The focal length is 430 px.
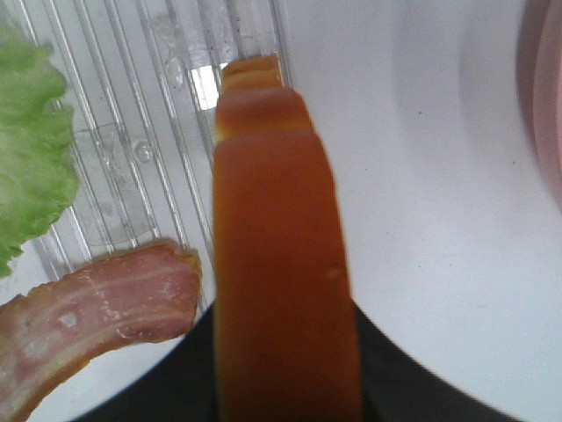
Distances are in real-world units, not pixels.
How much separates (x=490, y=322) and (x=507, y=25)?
0.14m

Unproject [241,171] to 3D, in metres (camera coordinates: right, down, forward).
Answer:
(-0.006, -0.003, 0.066)

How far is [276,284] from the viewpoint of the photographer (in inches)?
2.39

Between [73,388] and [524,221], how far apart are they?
9.40 inches

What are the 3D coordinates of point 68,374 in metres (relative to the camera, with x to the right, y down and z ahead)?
(-0.093, 0.080, 0.193)

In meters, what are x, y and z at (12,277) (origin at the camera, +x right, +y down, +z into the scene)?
(-0.123, 0.039, 0.202)

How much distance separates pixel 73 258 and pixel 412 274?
0.524ft

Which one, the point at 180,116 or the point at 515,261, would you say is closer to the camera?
the point at 180,116

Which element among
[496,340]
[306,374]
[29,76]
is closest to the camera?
[306,374]

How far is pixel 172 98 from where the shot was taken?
7.12 inches

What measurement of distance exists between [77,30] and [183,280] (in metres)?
0.11

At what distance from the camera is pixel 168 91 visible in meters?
0.18

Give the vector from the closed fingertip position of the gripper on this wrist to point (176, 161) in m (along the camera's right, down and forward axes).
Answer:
(-0.045, -0.045, 0.069)

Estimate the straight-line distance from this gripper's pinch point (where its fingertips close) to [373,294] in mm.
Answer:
104

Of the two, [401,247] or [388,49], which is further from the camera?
[401,247]

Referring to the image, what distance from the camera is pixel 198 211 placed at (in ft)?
0.65

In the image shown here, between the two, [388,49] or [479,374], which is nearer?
[388,49]

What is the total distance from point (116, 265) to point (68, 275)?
0.02 meters

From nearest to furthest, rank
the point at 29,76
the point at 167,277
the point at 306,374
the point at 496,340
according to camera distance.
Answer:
the point at 306,374
the point at 29,76
the point at 167,277
the point at 496,340

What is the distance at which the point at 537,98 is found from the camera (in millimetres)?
162

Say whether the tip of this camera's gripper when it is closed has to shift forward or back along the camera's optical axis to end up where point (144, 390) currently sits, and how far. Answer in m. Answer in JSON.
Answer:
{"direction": "back", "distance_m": 0.054}

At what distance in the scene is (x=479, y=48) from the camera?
6.87 inches

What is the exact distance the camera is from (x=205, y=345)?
81 millimetres

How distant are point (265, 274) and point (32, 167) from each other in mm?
151

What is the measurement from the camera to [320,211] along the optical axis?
0.06 meters

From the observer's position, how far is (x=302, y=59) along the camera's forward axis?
0.18 meters

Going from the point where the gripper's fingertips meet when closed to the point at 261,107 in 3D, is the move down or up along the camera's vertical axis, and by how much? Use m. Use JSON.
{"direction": "up", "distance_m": 0.047}
